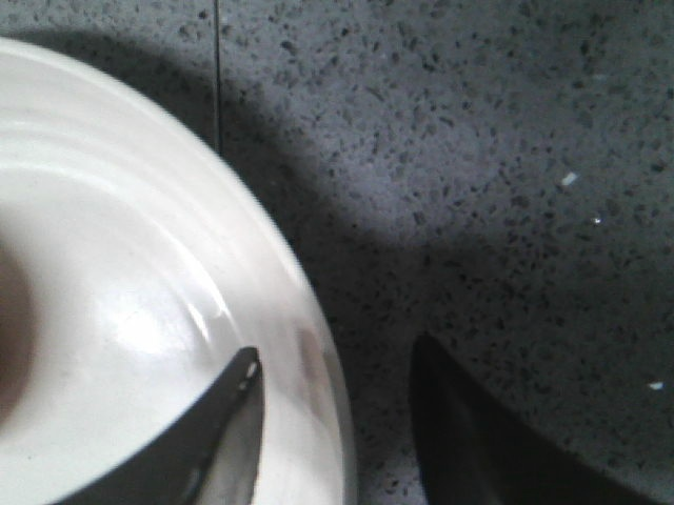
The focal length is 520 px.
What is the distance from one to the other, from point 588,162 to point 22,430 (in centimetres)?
17.2

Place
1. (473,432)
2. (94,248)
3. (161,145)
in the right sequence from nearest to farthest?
1. (473,432)
2. (161,145)
3. (94,248)

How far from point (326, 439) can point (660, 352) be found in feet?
0.274

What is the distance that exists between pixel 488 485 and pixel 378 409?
0.254 ft

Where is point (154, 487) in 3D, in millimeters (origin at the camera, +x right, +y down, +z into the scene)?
(-22, 31, 65)

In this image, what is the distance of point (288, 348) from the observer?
0.128 meters

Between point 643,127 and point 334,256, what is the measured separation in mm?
80

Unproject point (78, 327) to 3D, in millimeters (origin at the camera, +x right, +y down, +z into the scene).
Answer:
(-72, 25, 147)

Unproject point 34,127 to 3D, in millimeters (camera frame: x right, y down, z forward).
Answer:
(-77, -29, 135)

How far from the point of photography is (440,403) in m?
0.088

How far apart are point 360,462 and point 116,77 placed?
0.124 meters

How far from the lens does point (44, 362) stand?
0.150 metres

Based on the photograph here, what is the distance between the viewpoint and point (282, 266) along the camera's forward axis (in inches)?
4.42

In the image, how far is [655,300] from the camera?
12.6cm

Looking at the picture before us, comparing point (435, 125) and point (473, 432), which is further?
point (435, 125)

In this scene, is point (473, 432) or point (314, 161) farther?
point (314, 161)

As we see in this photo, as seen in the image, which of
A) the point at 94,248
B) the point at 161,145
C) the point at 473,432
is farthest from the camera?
the point at 94,248

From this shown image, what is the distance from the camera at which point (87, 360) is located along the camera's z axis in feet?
0.483

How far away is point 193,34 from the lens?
13.7cm

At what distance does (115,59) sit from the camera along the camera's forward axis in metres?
0.141

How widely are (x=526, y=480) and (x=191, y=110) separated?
117 millimetres

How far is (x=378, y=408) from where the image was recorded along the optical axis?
0.139 metres

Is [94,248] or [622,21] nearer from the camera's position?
[622,21]
